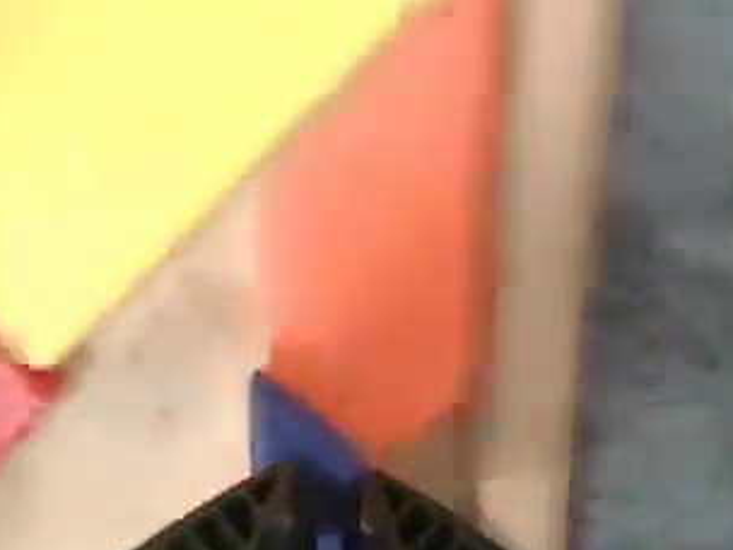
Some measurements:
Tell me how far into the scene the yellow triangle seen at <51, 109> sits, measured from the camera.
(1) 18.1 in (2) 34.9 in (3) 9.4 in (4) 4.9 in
(4) 4.9 in
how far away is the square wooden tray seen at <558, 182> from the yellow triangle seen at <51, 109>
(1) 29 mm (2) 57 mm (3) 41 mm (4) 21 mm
(2) 57 mm
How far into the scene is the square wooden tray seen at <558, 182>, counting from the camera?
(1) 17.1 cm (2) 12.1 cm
(2) 12.1 cm
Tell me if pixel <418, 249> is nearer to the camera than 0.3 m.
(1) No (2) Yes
(2) Yes
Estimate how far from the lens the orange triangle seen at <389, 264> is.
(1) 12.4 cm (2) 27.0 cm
(1) 12.4 cm
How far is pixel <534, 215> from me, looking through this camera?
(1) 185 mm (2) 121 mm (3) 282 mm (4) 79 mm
(2) 121 mm
